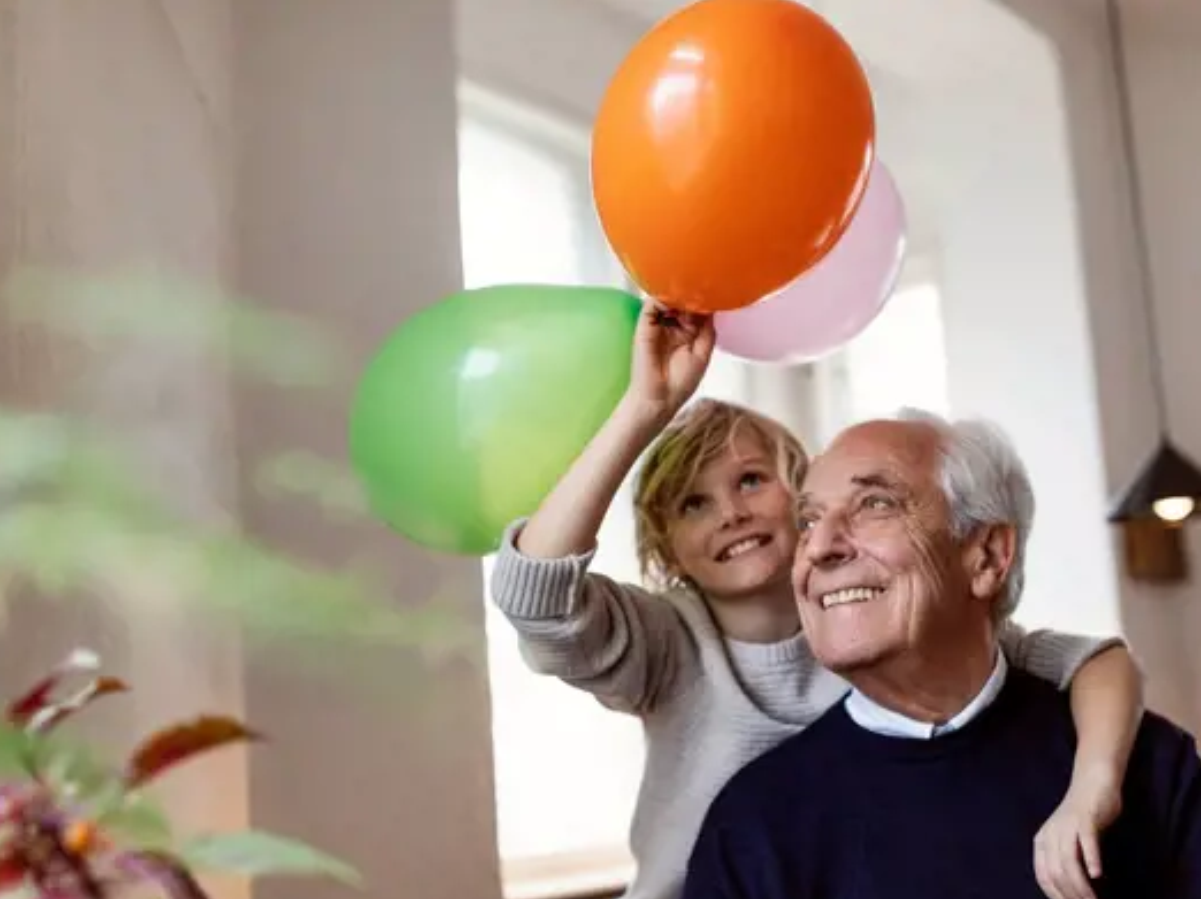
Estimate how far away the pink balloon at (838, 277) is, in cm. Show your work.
Opposite edges: (719, 350), (894, 181)
Actual size ≈ 27.5 cm
Size in the image = sqrt((894 - 719)^2 + (350 - 181)^2) = 243 px
Focal length ≈ 1410 px
Distance = focal length * actual size / size in the image = 1410 * 27.5 / 243 = 159.6 cm
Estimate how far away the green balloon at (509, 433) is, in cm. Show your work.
Opposite edges: (354, 395), (623, 395)
Actual size ≈ 23.9 cm
Size in the image = 623 - 354 = 269 px
Distance = focal length * actual size / size in the image = 1410 * 23.9 / 269 = 125.3 cm
